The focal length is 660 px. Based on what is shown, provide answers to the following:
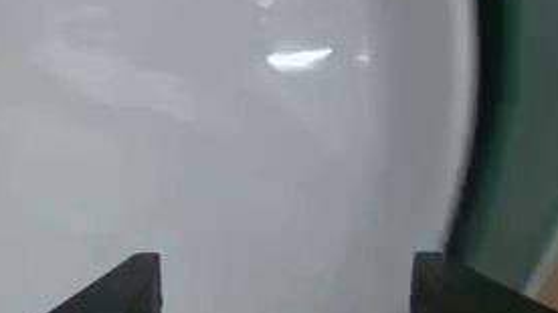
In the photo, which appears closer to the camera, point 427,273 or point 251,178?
point 427,273

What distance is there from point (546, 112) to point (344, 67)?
0.165 feet

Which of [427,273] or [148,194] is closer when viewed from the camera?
[427,273]

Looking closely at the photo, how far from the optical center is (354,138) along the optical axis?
172 millimetres

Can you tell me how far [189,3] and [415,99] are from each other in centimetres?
7.8

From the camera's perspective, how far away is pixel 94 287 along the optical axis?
0.09m

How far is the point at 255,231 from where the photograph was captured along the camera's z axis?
0.602ft

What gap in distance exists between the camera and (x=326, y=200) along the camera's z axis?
175 millimetres

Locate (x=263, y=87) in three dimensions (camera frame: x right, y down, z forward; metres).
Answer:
(-0.005, -0.019, 0.186)

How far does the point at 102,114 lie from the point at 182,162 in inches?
1.41

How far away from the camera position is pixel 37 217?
0.722 ft

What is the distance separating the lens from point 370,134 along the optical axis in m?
0.17

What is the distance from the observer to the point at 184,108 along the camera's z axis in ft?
0.65

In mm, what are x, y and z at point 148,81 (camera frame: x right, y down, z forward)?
(-41, -23, 205)

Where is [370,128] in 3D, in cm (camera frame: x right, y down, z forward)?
(2.3, -0.7, 17.0)

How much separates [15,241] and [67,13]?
0.08 metres

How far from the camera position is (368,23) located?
171 mm

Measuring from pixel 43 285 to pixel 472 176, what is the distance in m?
0.14

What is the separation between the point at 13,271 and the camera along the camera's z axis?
0.724ft
